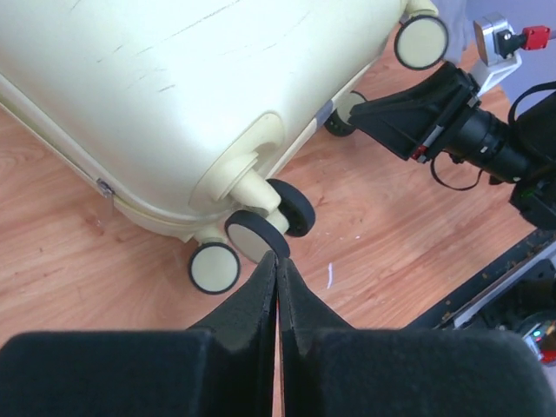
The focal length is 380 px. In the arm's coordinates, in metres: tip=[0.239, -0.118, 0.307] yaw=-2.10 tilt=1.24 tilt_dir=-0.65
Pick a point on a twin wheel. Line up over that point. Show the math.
Twin wheel: pixel (254, 234)
Going straight down, the gripper lands at: (186, 312)
Offset right in the picture ≈ 0.021 m
Offset up in the picture ≈ 0.042 m
Picture right, in the arm's axes = (cos(yaw), sin(yaw)) = (cos(-2.10), sin(-2.10)) = (-0.505, -0.863)
Picture up, in the arm's axes = (-sin(yaw), cos(yaw)) = (0.863, -0.505)
Move = offset right * picture right + offset up * picture up = 0.021 * (-0.505, -0.863) + 0.042 * (0.863, -0.505) = (0.026, -0.039) m
Target = tip + move = (0.239, -0.118) + (0.026, -0.039) = (0.265, -0.157) m
Distance to move = sqrt(0.026^2 + (-0.039)^2) = 0.047 m
Lined up to begin with (within 0.02 m)? 0.047 >= 0.02, so no
